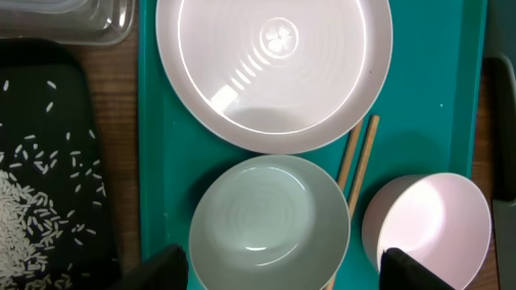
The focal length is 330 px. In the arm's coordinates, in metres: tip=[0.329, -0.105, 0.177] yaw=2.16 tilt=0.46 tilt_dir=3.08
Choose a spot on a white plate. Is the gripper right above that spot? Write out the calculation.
White plate: at (276, 26)
Spot straight below the gripper: (218, 164)
Offset right in the picture ~ 0.046 m
Offset up in the picture ~ 0.111 m
Picture right, in the arm's axes = (cos(yaw), sin(yaw)) = (cos(2.16), sin(2.16)) = (-0.556, 0.831)
Picture up, in the arm's axes = (-sin(yaw), cos(yaw)) = (-0.831, -0.556)
Move = offset right * picture right + offset up * picture up = 0.046 * (-0.556, 0.831) + 0.111 * (-0.831, -0.556) = (-0.118, -0.023) m
New position = tip + move = (0.329, -0.105) + (-0.118, -0.023) = (0.211, -0.128) m
Distance to move = sqrt((-0.118)**2 + (-0.023)**2) = 0.120 m
Lined up (within 0.02 m)? 0.120 >= 0.02, so no
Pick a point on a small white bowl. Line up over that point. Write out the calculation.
Small white bowl: at (428, 212)
Spot straight below the gripper: (218, 164)
Offset right in the picture ~ 0.206 m
Offset up in the picture ~ -0.055 m
Picture right, in the arm's axes = (cos(yaw), sin(yaw)) = (cos(2.16), sin(2.16)) = (-0.556, 0.831)
Picture up, in the arm's axes = (-sin(yaw), cos(yaw)) = (-0.831, -0.556)
Move = offset right * picture right + offset up * picture up = 0.206 * (-0.556, 0.831) + (-0.055) * (-0.831, -0.556) = (-0.069, 0.202) m
New position = tip + move = (0.329, -0.105) + (-0.069, 0.202) = (0.260, 0.097) m
Distance to move = sqrt((-0.069)**2 + 0.202**2) = 0.213 m
Lined up already (within 0.02 m)? 0.213 >= 0.02, so no
